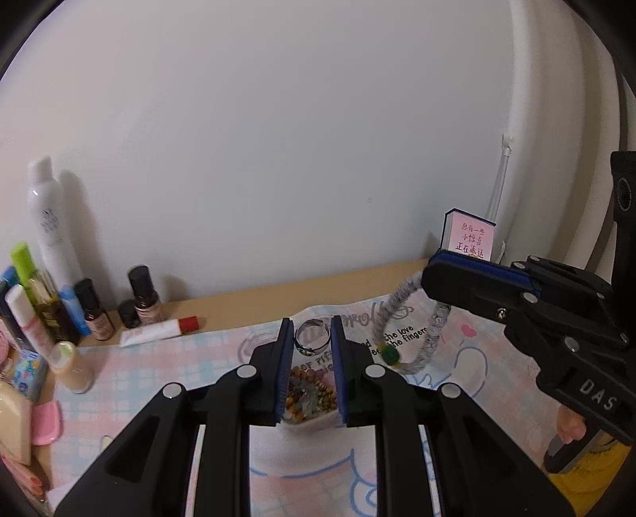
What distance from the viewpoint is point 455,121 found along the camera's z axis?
396 mm

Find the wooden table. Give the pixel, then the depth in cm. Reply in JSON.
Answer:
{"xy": [318, 288], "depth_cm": 39.8}

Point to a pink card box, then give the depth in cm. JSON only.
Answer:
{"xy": [471, 236], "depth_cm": 38.6}

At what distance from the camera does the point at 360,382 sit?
7.5cm

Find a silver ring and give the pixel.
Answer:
(312,339)

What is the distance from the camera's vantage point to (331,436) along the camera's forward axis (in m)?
0.196

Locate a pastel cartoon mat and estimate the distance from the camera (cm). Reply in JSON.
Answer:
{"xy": [159, 370], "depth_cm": 21.7}

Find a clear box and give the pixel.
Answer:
(309,398)

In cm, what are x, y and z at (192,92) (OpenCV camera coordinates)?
(-14.3, -20.4, 20.5)

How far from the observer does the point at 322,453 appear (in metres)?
0.179

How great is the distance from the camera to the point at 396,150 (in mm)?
376

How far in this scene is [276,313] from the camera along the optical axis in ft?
1.099

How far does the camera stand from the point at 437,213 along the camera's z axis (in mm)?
508

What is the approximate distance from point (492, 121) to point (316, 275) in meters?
0.628

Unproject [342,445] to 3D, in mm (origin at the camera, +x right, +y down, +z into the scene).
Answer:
(26, 171, 188)

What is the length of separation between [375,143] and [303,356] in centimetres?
33.4

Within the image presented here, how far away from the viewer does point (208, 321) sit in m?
0.301

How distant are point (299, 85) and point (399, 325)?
0.366m

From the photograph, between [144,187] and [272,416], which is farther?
[144,187]

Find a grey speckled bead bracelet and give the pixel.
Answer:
(434, 330)

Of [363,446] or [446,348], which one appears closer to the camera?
[363,446]

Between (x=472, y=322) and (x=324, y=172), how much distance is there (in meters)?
0.355

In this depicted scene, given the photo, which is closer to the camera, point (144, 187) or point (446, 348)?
point (144, 187)
